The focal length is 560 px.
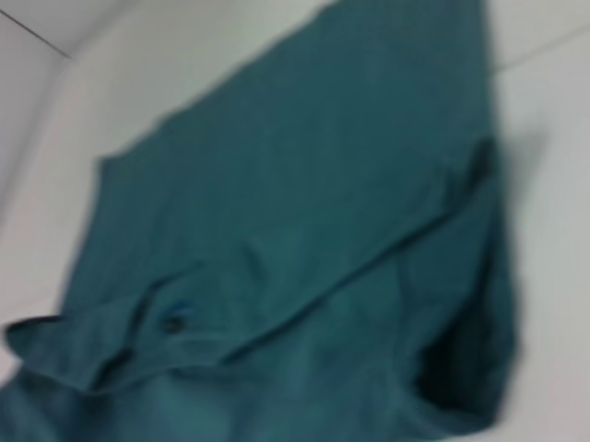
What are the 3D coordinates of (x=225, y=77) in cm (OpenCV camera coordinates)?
(-8.5, -16.6, 63.6)

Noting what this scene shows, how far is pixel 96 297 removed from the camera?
23.00 inches

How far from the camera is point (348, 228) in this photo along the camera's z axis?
15.15 inches

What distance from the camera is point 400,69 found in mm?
426

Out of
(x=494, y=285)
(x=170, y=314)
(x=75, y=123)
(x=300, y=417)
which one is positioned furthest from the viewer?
(x=75, y=123)

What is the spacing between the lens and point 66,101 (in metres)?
1.037

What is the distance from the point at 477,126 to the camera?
34.8 centimetres

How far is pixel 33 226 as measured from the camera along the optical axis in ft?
2.739

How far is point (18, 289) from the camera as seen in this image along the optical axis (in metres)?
0.752

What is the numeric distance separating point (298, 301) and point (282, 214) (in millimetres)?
89

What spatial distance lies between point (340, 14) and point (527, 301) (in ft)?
1.141

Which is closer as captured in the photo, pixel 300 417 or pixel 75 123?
pixel 300 417

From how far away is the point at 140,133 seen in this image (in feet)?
2.392

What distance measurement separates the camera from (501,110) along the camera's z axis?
1.125ft

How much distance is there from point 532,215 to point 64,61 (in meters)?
1.150

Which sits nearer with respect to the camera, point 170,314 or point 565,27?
point 565,27

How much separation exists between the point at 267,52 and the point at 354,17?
11.8cm

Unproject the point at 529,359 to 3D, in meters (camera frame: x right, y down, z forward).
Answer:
(0.108, 0.064, 0.267)

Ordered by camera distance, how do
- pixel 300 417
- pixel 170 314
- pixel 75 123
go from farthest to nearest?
1. pixel 75 123
2. pixel 170 314
3. pixel 300 417

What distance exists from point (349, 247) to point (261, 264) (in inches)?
3.37

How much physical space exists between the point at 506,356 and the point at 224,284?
0.240m

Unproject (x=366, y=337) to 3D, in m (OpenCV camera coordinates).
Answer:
(0.039, 0.067, 0.328)

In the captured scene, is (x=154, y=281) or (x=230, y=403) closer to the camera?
(x=230, y=403)
